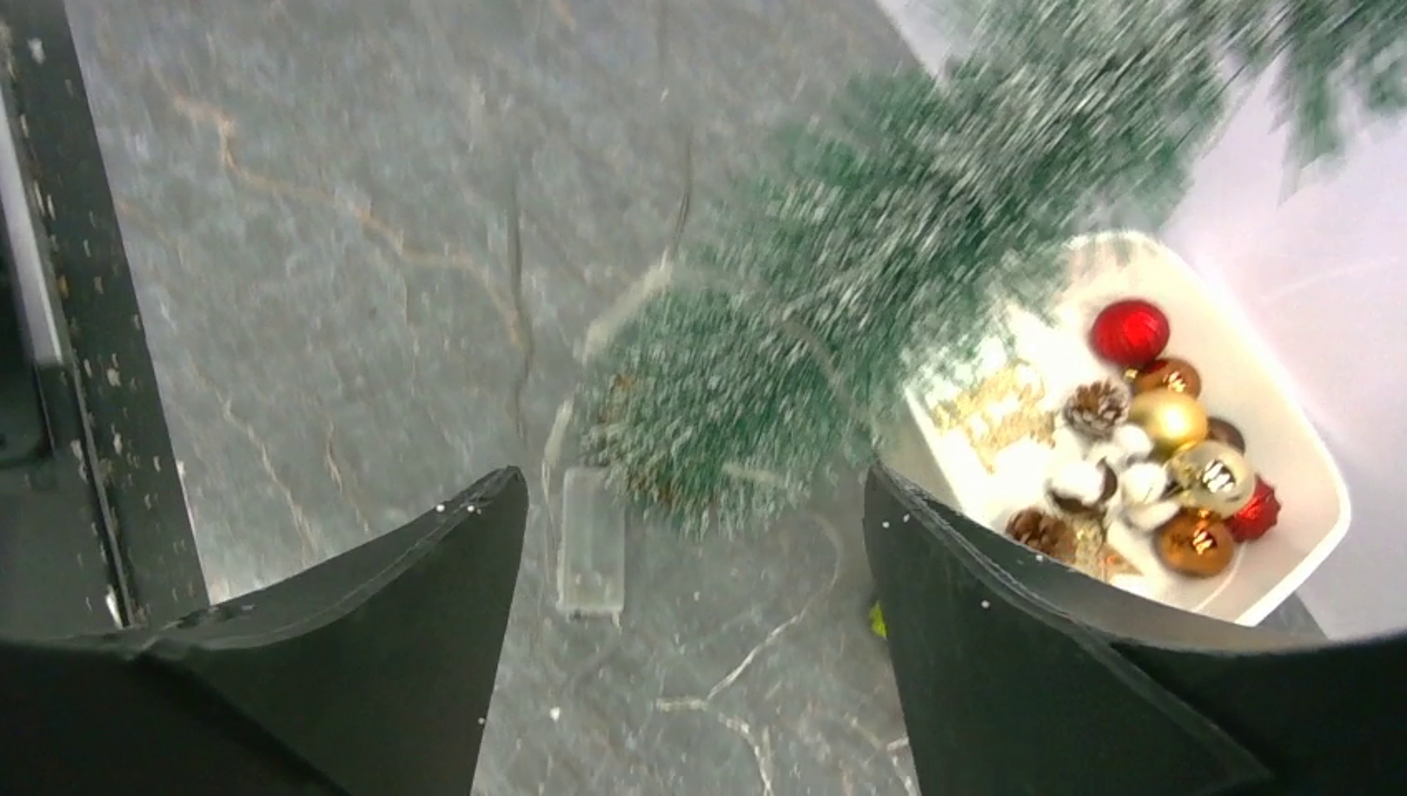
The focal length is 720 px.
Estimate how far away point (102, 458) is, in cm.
33.5
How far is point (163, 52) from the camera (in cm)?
43.9
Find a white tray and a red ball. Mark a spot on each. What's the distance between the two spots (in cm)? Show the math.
White tray: at (1248, 397), depth ~ 57.0 cm
Red ball: at (1130, 330), depth ~ 58.5 cm
Difference across the image ~ 10.2 cm
Depth difference = 58.5 - 57.0 = 1.5 cm
Distance = sqrt(difference across the image**2 + depth difference**2) = sqrt(10.2**2 + 1.5**2) = 10.3 cm
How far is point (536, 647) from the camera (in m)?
0.36
